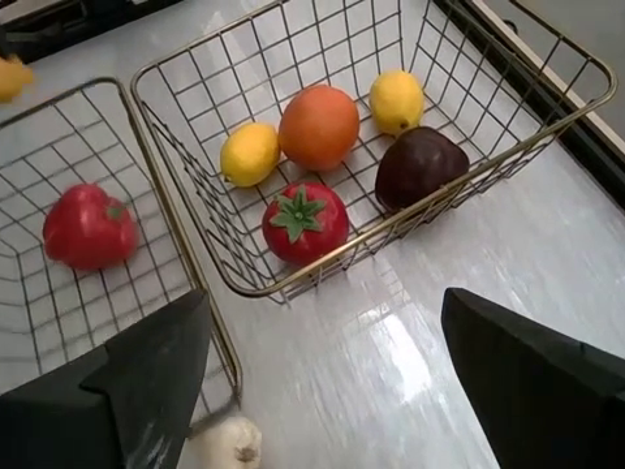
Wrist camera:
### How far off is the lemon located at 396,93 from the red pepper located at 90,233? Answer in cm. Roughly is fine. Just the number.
30

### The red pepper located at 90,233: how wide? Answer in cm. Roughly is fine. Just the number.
7

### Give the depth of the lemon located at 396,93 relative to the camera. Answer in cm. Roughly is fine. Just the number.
39

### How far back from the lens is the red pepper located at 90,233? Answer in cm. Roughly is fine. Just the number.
35

